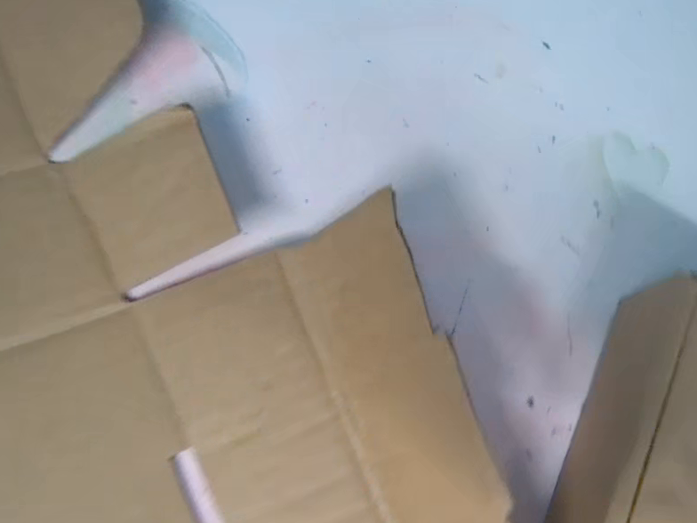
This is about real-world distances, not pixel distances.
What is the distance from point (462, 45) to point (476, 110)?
26mm

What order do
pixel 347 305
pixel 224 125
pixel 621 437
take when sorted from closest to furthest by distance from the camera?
pixel 621 437 < pixel 347 305 < pixel 224 125

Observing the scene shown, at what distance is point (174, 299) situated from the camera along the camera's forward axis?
238 mm

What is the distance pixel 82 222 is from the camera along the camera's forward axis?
0.243 m

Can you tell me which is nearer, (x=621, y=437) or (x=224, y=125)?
(x=621, y=437)

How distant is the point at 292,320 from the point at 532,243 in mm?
103

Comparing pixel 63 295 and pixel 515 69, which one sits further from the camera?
pixel 515 69

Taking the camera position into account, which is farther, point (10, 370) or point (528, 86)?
point (528, 86)

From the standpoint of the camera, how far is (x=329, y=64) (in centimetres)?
26.4

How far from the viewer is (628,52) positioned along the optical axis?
10.85 inches

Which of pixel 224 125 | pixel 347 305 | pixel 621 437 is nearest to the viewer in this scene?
pixel 621 437

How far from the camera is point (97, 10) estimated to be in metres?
0.262

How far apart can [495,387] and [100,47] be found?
181mm

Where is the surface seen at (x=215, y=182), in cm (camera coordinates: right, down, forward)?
(-4.1, -2.2, 23.1)

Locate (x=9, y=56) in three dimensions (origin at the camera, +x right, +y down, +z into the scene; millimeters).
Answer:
(-106, -59, 255)

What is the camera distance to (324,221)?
24.9 cm

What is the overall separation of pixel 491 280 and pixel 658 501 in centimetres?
10.6

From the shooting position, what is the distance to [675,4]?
28.4cm

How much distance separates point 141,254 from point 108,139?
0.039 m

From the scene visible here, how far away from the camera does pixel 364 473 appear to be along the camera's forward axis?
226mm

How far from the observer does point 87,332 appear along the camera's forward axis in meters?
0.235

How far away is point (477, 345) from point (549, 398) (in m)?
0.037

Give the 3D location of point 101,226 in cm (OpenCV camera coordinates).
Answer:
(-7.9, -0.8, 24.3)
